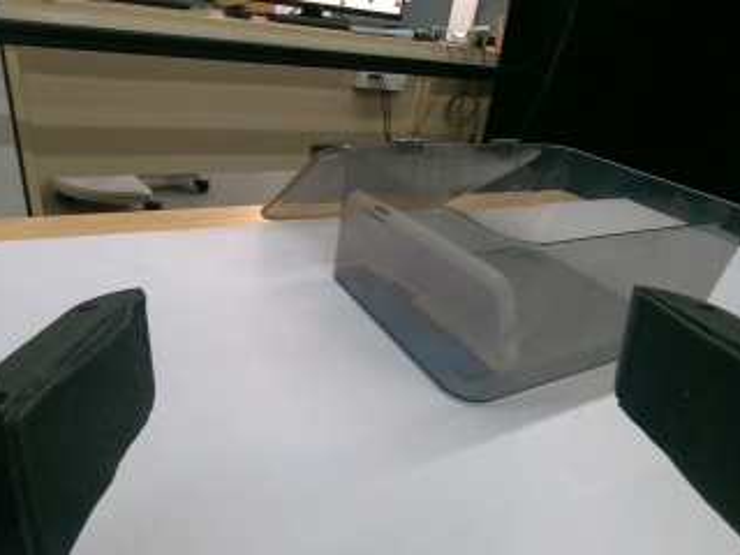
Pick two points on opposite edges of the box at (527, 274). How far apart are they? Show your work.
True size: about 25.2 cm
Opposite edges: (339, 256), (709, 292)
Size in pixels = sqrt((709 - 339)^2 + (292 - 256)^2) = 372 px
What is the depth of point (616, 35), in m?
1.39
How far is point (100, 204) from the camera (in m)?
1.90
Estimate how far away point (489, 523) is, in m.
0.21
